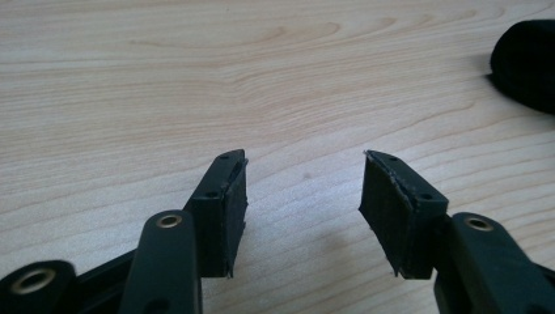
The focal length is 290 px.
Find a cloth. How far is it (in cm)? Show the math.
Location: (528, 62)
Edges: (520, 21), (520, 102)
Size in the image = 102 - 21 = 81 px
Real size ≈ 4.8 cm
Depth = focal length · real size / size in the image = 290 · 4.8 / 81 = 17.2 cm
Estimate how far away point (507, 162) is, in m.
0.150
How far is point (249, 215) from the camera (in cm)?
11.8
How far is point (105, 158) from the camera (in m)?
0.125
